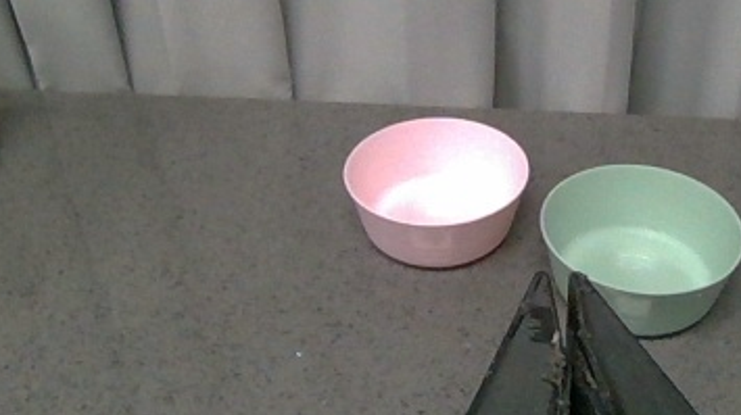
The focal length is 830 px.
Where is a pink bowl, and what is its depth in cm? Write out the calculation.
Pixel: (433, 182)
Edges: (347, 191), (522, 191)
Apparent size = 522 - 347 = 175 px
Real size ≈ 11.5 cm
Depth = focal length · real size / apparent size = 830 · 11.5 / 175 = 54.5 cm
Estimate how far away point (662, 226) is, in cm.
53.6
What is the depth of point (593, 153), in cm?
64.4
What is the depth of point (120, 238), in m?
0.55
